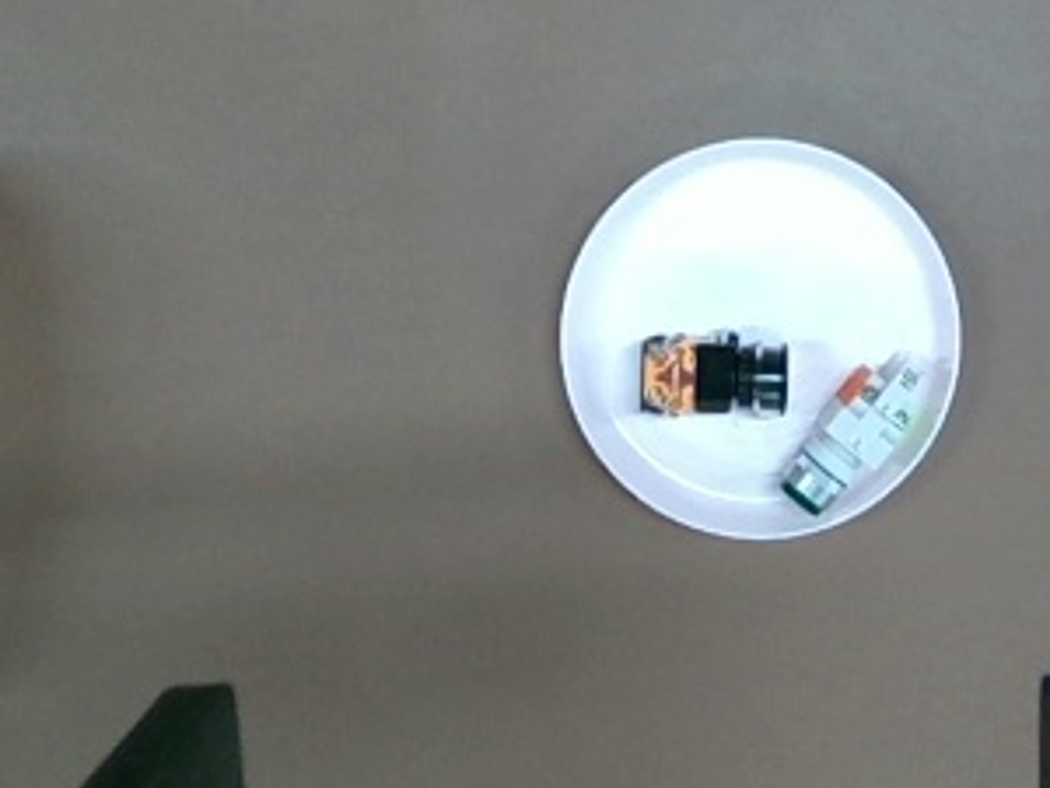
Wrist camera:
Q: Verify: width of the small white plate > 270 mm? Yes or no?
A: no
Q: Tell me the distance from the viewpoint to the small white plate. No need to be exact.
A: approx. 638 mm
